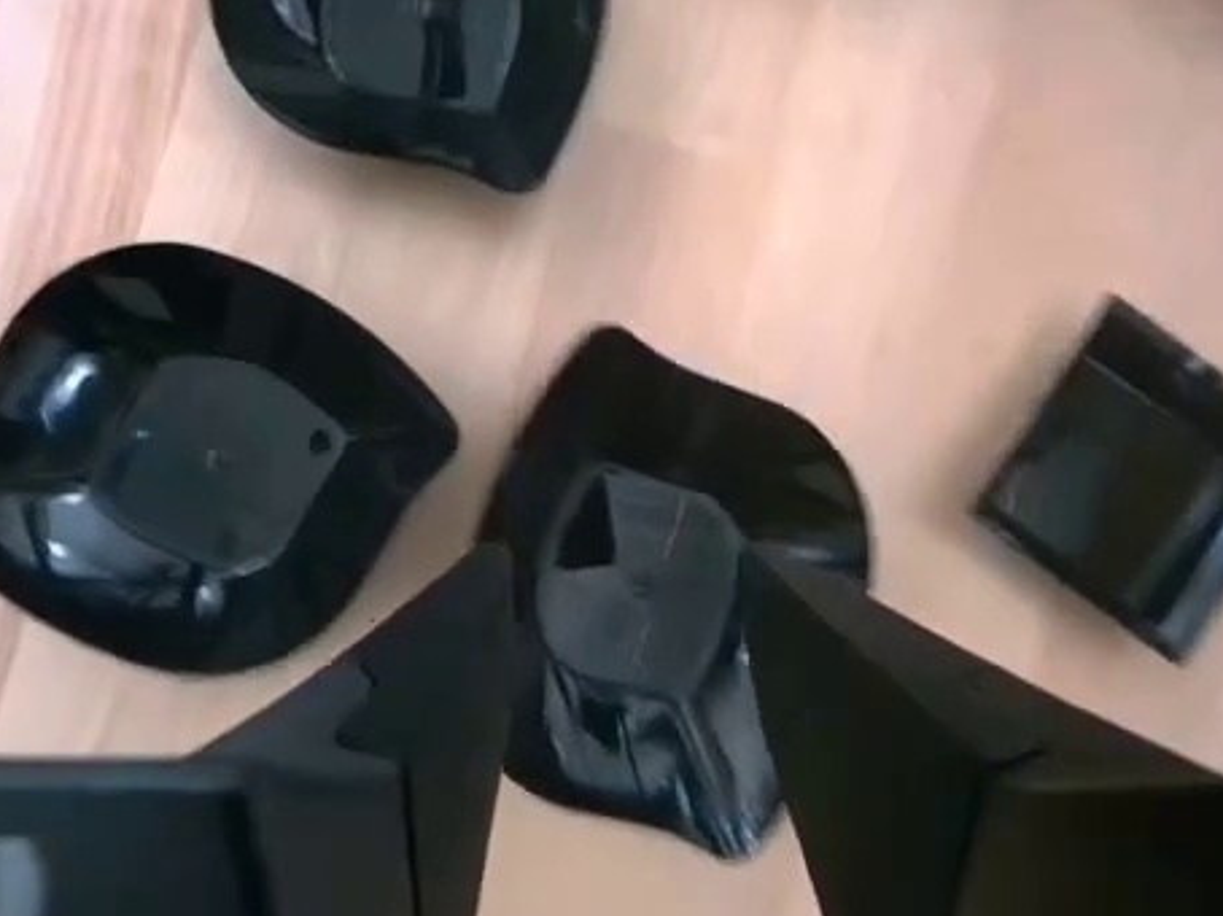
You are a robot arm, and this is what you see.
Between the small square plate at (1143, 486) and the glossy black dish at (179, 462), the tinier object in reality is the small square plate.
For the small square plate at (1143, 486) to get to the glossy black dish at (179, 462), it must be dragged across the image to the left.
